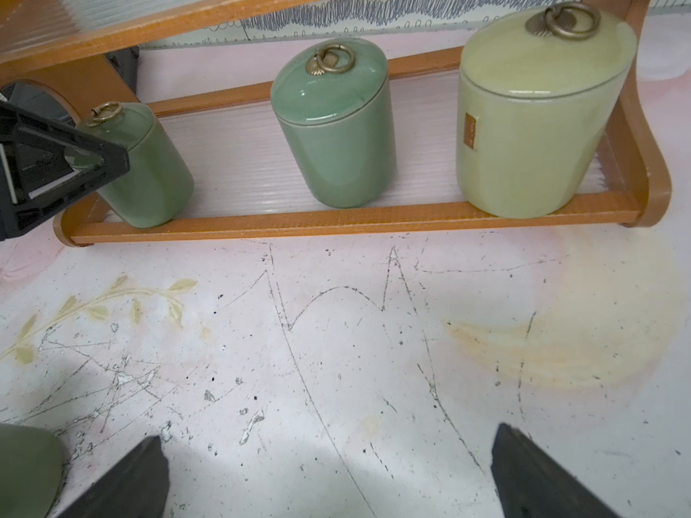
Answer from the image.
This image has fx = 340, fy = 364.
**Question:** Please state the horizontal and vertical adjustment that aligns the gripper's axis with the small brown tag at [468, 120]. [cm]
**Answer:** Right 8.0 centimeters, up 6.6 centimeters.

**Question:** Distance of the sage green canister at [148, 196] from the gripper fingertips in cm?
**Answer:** 26.3 centimeters.

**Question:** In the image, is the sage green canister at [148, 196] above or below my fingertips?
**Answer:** Above.

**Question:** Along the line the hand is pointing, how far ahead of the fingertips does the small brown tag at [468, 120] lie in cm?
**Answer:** 14.7 centimeters.

